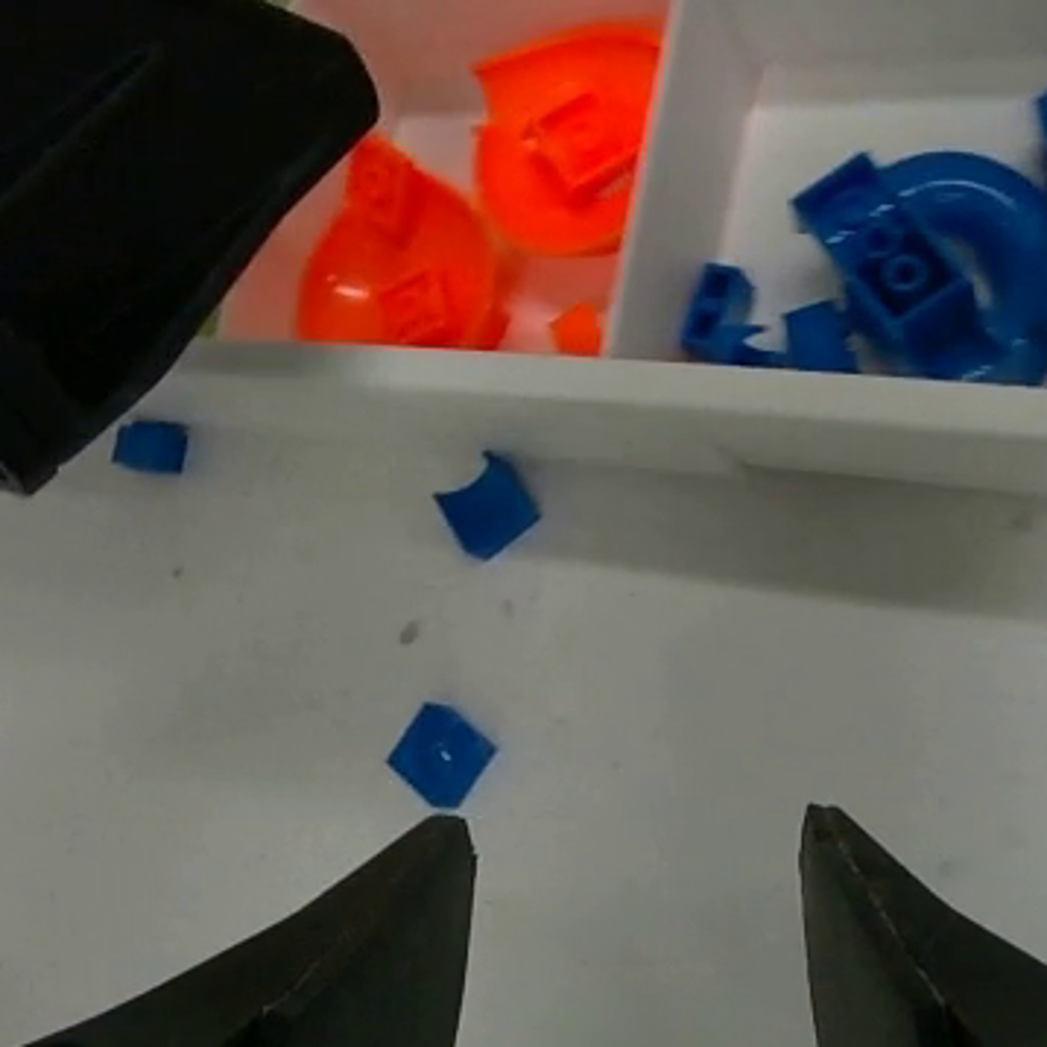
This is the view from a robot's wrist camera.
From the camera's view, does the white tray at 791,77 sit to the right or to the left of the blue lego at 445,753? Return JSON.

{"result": "right"}

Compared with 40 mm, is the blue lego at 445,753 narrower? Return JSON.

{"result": true}

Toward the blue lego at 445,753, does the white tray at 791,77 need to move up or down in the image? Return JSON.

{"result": "down"}

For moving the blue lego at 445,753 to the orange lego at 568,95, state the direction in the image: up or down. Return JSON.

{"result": "up"}

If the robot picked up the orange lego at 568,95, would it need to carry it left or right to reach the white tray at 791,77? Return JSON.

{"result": "right"}

